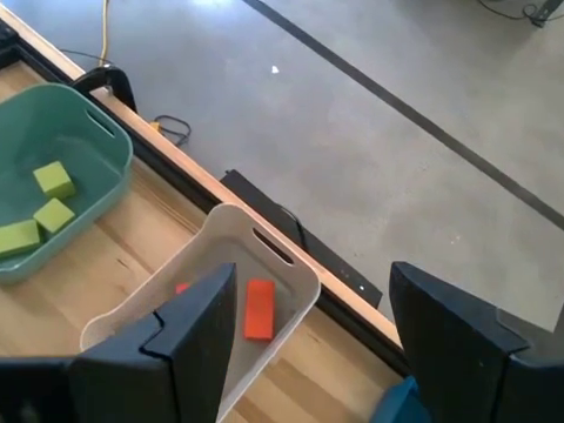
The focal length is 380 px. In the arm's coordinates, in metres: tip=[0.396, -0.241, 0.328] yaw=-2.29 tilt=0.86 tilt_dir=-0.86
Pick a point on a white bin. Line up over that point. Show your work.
White bin: at (287, 252)
Spot straight below the gripper: (244, 375)
Gap right in the image ~ 0.034 m
Gap up in the image ~ 0.113 m
Image right, in the arm's axes = (cos(yaw), sin(yaw)) = (cos(-2.29), sin(-2.29)) = (-0.659, -0.752)
Image up, in the arm's axes = (-sin(yaw), cos(yaw)) = (0.752, -0.659)
Move = gap right * image right + gap up * image up = 0.034 * (-0.659, -0.752) + 0.113 * (0.752, -0.659) = (0.063, -0.100) m
Goal = tip + move = (0.396, -0.241) + (0.063, -0.100) = (0.459, -0.341) m
Distance to move = sqrt(0.063**2 + (-0.100)**2) = 0.118 m
Lined up already (within 0.02 m)? 0.118 >= 0.02, so no
